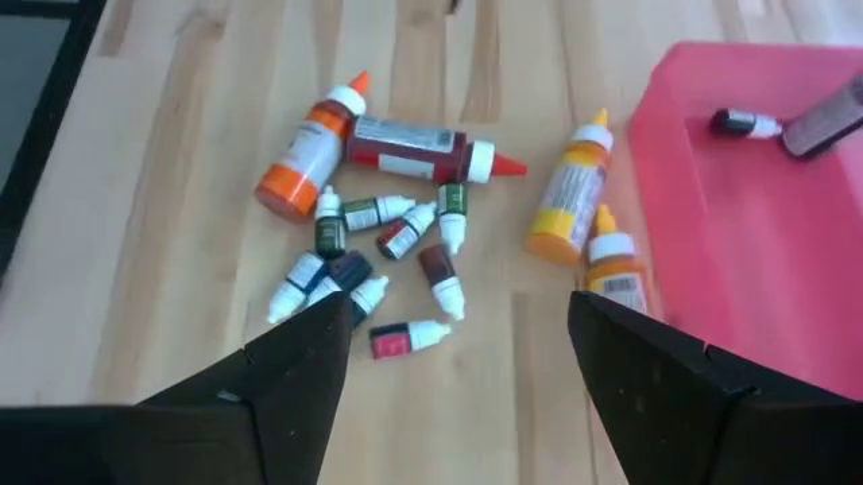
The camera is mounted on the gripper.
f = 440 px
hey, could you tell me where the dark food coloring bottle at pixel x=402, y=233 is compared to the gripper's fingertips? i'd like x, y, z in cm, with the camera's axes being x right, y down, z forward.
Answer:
(-2.8, -2.3, 16.9)
